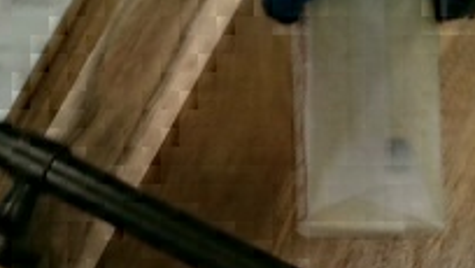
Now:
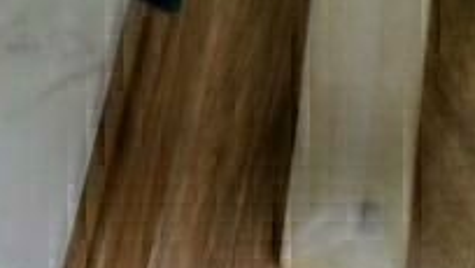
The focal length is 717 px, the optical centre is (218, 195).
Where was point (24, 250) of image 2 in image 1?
out of view
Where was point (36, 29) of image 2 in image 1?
out of view
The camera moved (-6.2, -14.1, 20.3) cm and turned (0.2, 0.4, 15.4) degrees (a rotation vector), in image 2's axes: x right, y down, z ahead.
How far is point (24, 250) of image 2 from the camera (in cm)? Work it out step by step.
Match in image 1: out of view, so can't triangulate
Estimated depth ≈ 24.9 cm
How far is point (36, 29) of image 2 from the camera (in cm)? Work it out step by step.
Match in image 1: out of view, so can't triangulate
Estimated depth ≈ 25.9 cm
